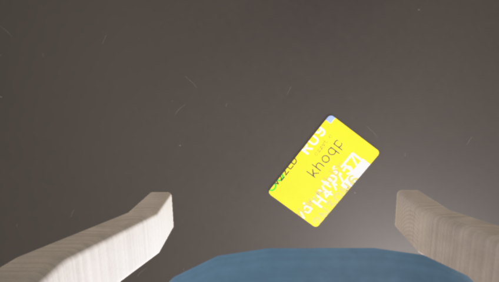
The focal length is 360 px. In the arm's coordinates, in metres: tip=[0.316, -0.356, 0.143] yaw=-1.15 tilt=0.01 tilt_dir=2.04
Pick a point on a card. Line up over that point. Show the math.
Card: at (323, 171)
Going straight down, the gripper lands at: (271, 140)
Error right in the picture ≈ 0.044 m
Error up in the picture ≈ -0.027 m
Picture right, in the arm's axes = (cos(yaw), sin(yaw)) = (cos(-1.15), sin(-1.15)) = (0.408, -0.913)
Picture up, in the arm's axes = (-sin(yaw), cos(yaw)) = (0.913, 0.408)
Move = error right × picture right + error up × picture up = 0.044 × (0.408, -0.913) + (-0.027) × (0.913, 0.408) = (-0.007, -0.051) m
Target = tip + move = (0.316, -0.356) + (-0.007, -0.051) = (0.309, -0.407) m
Distance to move = √((-0.007)² + (-0.051)²) = 0.051 m
Lined up already (within 0.02 m)? 0.051 ≥ 0.02, so no
